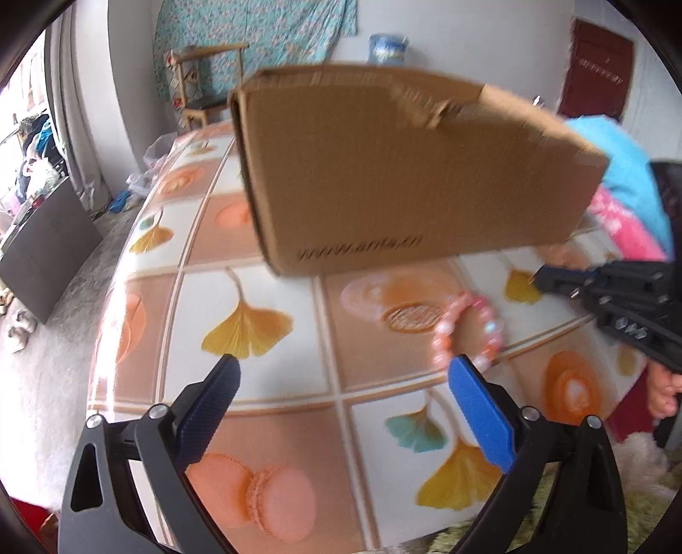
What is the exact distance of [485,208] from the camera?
140 millimetres

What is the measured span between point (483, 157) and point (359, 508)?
0.575 ft

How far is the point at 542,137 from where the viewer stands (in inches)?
3.87

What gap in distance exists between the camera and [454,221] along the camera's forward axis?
0.476 ft

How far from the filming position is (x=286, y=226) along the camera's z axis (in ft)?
0.409

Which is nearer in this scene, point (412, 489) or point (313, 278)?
point (412, 489)

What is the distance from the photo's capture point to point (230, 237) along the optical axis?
181 mm

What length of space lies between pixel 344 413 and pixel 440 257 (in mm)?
120

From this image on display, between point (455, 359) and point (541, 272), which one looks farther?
point (541, 272)

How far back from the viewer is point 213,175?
245 mm

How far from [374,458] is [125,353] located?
0.151m

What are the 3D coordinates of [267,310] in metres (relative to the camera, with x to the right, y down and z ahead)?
(-0.041, 0.014, 0.143)

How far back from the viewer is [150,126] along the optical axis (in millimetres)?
1040

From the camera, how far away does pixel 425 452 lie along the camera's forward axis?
0.097 metres

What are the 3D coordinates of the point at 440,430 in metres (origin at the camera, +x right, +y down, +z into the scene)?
(0.047, 0.068, 0.103)

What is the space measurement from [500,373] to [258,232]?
14.9 centimetres

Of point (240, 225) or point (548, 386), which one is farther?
point (240, 225)

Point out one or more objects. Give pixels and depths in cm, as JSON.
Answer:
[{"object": "chair", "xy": [206, 102], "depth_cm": 85.2}, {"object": "table", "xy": [277, 383], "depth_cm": 11.7}, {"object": "box", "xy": [405, 179], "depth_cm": 11.5}]
